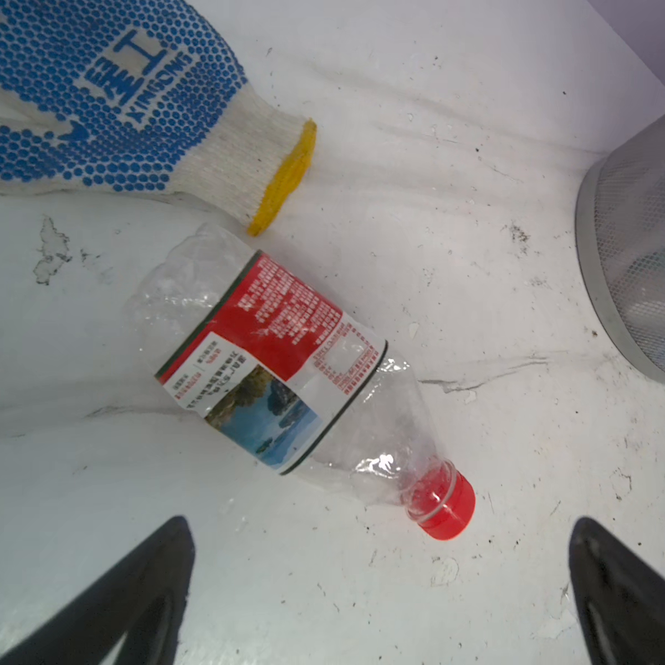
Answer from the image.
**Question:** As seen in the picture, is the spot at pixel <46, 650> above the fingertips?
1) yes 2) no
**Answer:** 2)

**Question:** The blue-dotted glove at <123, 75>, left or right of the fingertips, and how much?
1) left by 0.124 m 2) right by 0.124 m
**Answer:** 1)

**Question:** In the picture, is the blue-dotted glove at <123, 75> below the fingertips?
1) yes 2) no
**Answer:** 2)

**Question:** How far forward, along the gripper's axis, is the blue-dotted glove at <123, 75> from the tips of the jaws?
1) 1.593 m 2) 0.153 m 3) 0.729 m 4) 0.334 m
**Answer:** 2)

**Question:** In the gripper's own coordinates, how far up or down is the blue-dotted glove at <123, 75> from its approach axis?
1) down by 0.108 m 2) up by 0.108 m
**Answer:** 2)

